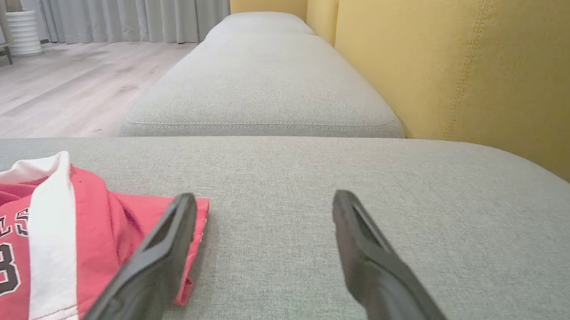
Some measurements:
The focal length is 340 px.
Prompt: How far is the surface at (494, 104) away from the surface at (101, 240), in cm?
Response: 60.4 centimetres

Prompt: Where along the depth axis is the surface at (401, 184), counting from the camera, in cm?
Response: 35.0 centimetres

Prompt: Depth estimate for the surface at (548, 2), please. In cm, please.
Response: 50.8 centimetres

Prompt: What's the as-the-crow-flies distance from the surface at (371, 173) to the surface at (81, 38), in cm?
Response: 408.9 centimetres

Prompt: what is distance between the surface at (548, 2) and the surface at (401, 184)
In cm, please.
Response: 39.2 centimetres

